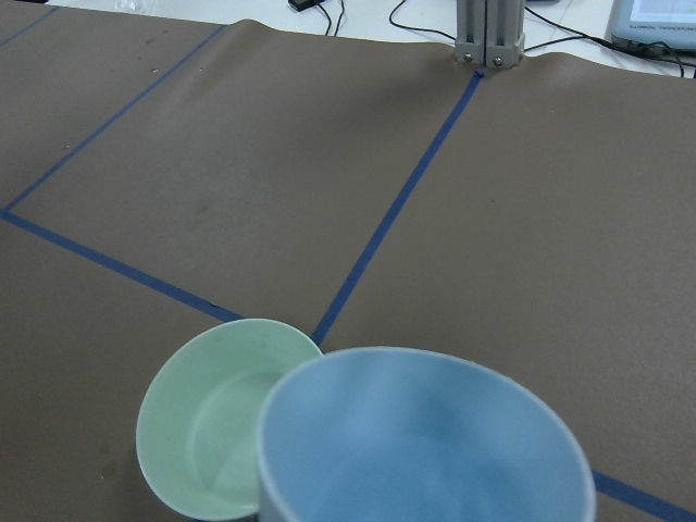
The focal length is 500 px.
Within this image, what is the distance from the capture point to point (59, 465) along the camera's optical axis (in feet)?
1.132

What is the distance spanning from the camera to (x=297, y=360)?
1.069 ft

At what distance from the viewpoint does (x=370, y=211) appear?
453 mm

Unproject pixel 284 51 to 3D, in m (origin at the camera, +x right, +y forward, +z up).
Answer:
(-0.086, 0.680, 0.281)

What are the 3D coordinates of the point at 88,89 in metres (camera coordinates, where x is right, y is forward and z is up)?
(-0.370, 0.714, 0.242)

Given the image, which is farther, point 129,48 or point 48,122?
point 129,48

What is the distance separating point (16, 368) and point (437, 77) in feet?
1.652

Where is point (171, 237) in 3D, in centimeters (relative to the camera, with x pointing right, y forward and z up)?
(-16.9, 47.9, 2.1)

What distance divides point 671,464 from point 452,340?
143 mm

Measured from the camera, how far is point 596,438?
29.5 centimetres

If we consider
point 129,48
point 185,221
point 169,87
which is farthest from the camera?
point 129,48

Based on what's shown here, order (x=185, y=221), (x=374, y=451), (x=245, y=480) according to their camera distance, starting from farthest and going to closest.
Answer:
(x=185, y=221)
(x=245, y=480)
(x=374, y=451)

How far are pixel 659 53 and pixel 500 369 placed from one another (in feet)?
1.430

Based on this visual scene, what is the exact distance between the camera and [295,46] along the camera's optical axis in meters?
0.685

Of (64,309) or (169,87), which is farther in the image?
(169,87)

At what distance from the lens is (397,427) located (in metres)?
0.191

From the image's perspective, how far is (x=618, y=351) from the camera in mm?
327

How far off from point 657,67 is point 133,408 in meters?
0.600

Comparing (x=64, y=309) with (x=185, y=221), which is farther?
(x=185, y=221)

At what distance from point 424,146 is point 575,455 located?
0.351 meters

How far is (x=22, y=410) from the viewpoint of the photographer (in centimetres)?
38.0

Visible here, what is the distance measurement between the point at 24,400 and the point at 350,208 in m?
0.306

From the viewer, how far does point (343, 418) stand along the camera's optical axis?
0.618ft
